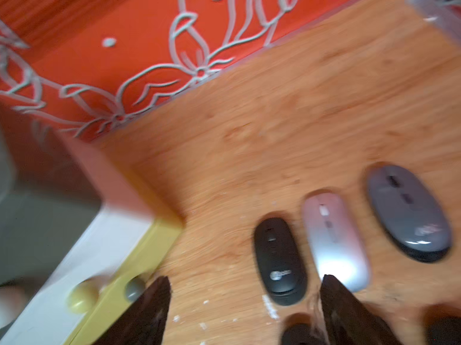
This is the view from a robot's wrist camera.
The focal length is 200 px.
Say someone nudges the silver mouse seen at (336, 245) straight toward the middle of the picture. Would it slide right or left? Left.
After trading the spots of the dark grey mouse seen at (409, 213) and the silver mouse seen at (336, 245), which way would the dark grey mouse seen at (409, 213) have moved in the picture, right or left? Left.
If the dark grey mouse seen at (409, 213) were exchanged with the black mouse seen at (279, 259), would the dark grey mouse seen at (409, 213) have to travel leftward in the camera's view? Yes.
